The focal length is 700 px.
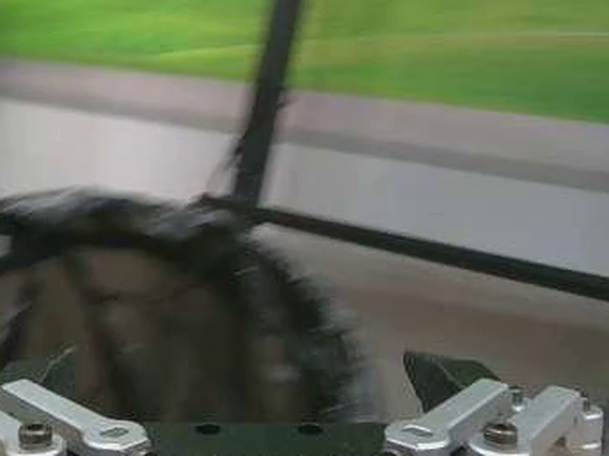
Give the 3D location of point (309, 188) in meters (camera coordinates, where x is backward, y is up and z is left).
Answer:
(-1.048, 0.059, -0.005)

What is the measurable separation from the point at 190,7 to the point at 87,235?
88.2 cm

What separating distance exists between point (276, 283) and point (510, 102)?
0.691 m

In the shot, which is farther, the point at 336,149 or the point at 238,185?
the point at 336,149

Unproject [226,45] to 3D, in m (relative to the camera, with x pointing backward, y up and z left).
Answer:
(-1.115, 0.298, 0.128)

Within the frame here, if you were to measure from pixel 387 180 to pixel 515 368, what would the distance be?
296 mm

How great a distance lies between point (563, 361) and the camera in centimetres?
90.9

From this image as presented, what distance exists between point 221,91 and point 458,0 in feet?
1.247

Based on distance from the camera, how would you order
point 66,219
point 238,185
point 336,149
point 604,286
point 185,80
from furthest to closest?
point 185,80 > point 336,149 > point 238,185 > point 604,286 > point 66,219

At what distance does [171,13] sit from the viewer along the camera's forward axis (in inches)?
45.60

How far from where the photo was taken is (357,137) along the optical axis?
102.4 cm

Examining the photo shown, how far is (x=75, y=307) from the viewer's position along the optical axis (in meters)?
0.355

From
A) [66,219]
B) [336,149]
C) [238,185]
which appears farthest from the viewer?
[336,149]

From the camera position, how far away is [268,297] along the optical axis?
13.87 inches

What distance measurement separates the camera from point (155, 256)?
14.21 inches

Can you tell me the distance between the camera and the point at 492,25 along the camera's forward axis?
96.6cm

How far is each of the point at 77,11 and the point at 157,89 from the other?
0.249 metres

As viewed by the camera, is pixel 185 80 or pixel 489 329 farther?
pixel 185 80

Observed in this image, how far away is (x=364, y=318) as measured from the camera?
39.29 inches

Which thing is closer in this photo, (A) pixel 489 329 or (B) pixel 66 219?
(B) pixel 66 219

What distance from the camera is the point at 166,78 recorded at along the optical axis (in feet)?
3.779

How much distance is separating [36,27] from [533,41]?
2.900 feet

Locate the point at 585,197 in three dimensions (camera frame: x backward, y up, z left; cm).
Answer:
(-91.3, 3.9, -34.3)
